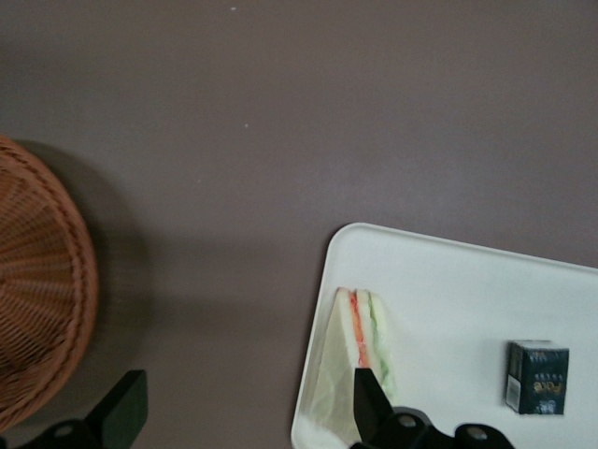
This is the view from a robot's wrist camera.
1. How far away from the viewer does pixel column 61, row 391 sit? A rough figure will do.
380 mm.
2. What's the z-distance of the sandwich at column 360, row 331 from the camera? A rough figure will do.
359 mm.
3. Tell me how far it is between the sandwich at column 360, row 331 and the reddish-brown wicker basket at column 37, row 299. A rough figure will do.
325 mm.
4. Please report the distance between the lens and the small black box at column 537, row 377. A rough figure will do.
384 mm.
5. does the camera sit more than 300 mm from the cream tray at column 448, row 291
Yes.
